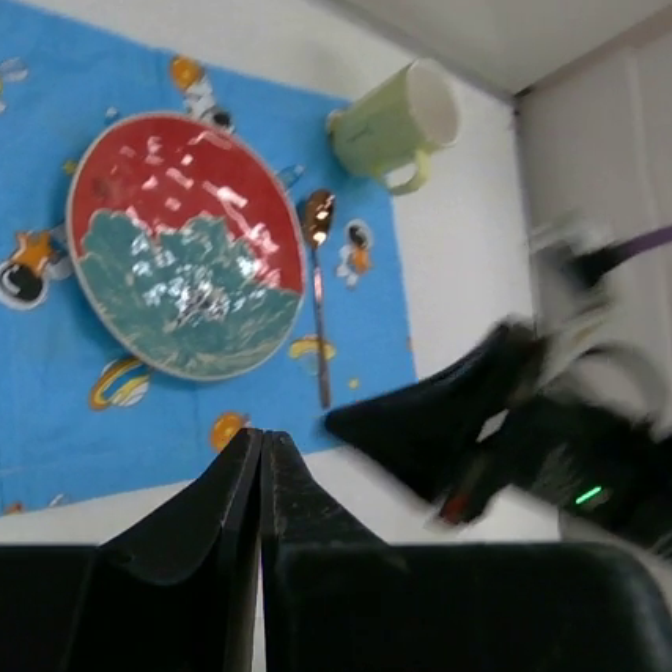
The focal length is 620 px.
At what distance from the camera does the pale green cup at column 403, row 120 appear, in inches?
~21.8 in.

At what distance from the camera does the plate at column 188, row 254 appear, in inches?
~19.6 in.

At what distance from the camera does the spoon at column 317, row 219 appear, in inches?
~23.1 in.

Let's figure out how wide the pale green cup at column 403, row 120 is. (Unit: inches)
~4.7 in.

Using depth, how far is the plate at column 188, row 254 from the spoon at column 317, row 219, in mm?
~149 mm.

